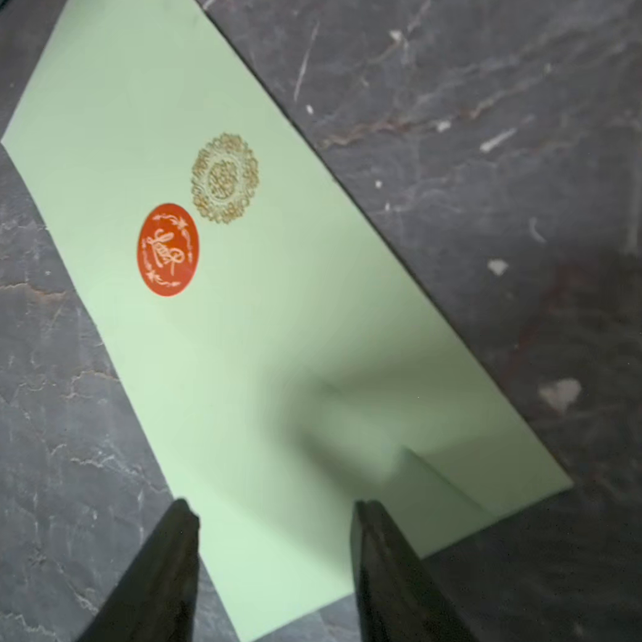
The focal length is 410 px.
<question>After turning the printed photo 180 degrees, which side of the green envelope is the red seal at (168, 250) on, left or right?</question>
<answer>right</answer>
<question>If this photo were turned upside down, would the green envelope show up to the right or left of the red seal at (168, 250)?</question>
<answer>left</answer>
